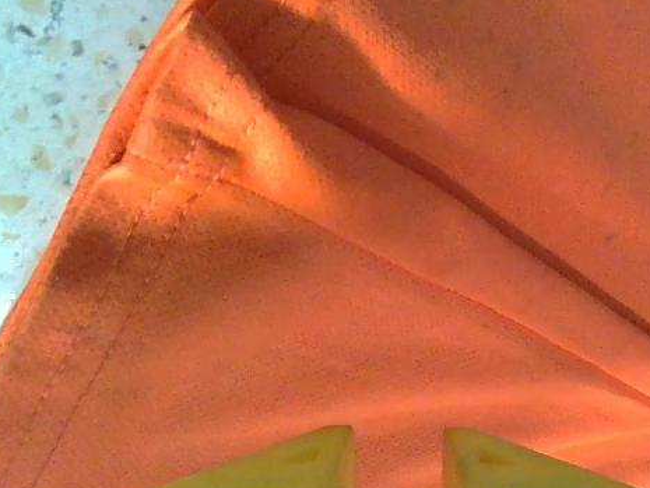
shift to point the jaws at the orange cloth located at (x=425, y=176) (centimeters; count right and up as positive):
0.6, 2.9
